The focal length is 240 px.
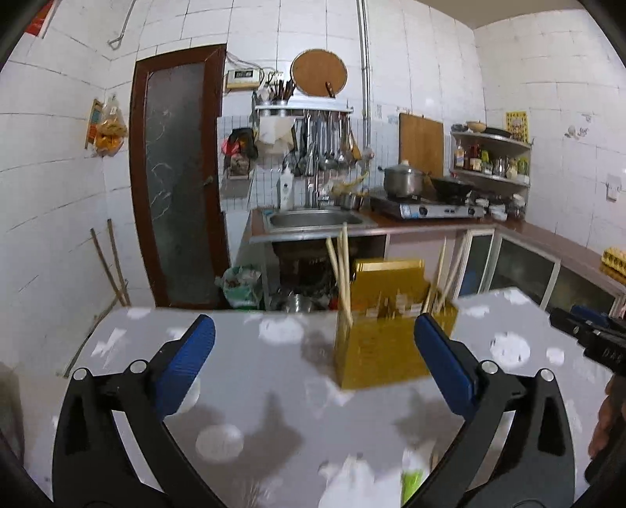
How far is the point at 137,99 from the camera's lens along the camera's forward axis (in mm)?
1029

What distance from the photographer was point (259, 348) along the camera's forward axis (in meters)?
0.37

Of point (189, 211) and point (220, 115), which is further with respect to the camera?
point (189, 211)

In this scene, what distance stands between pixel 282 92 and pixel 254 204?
0.72 metres

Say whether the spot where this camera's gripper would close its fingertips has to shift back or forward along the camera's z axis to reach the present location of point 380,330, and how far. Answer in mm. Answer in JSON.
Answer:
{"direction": "forward", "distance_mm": 129}

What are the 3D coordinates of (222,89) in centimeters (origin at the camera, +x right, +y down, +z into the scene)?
(-55.3, -97.3, 116.6)

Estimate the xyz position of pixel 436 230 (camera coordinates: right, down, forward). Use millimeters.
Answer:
(688, -102, 1221)

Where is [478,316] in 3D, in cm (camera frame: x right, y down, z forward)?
(35.9, 14.7, 42.0)

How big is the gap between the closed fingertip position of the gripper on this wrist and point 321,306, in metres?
1.23

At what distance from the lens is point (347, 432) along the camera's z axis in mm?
233

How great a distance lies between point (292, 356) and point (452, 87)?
2.27 m

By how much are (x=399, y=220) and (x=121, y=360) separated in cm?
123.4

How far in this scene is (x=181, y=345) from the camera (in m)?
0.08

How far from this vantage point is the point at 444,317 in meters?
0.26

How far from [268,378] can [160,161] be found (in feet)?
4.89

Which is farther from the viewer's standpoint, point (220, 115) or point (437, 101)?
point (437, 101)

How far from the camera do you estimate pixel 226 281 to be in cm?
131.7

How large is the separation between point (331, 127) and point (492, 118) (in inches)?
65.17

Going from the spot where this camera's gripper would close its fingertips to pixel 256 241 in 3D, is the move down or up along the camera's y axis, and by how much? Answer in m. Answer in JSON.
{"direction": "up", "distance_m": 0.066}

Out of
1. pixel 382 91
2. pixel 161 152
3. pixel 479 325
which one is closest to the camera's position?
pixel 479 325

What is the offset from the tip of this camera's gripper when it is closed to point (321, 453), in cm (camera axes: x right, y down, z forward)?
(1.0, 20.2, 7.4)

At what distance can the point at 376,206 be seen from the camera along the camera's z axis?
1.40 meters

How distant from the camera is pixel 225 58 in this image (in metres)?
1.09

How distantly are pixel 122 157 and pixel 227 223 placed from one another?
89.3 centimetres

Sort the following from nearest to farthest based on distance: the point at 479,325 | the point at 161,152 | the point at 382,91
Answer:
the point at 479,325 → the point at 161,152 → the point at 382,91

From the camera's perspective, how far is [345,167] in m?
1.46

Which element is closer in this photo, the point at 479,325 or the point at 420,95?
the point at 479,325
